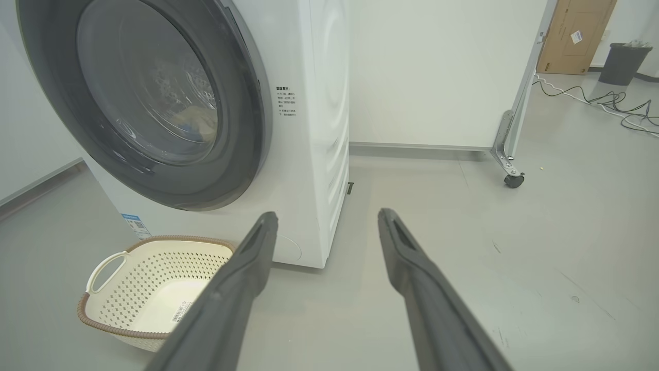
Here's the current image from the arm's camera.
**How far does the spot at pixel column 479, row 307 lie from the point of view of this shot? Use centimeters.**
about 57.0 cm

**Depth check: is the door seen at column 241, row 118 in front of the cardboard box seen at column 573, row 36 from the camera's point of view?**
yes

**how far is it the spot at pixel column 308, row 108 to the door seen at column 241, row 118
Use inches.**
about 4.2 in

